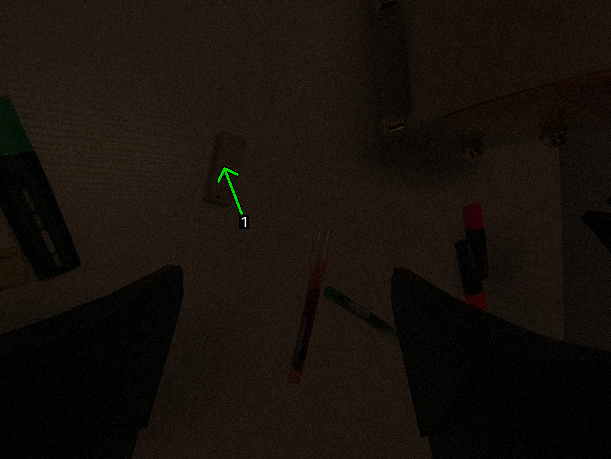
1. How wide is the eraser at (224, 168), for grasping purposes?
2 cm
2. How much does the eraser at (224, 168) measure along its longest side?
6 cm
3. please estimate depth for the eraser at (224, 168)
29 cm
